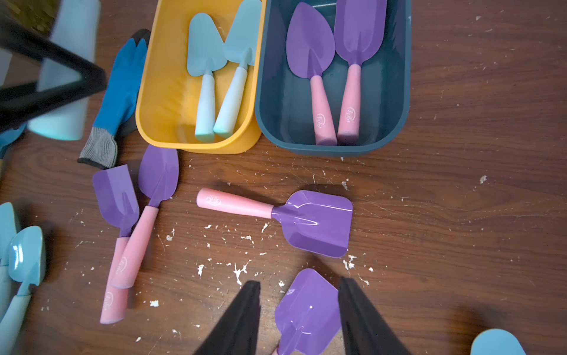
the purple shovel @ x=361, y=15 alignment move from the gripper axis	9.5 centimetres right; 15.3 centimetres up.
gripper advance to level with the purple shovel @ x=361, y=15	27.9 centimetres.
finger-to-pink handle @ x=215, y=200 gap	20.2 centimetres.
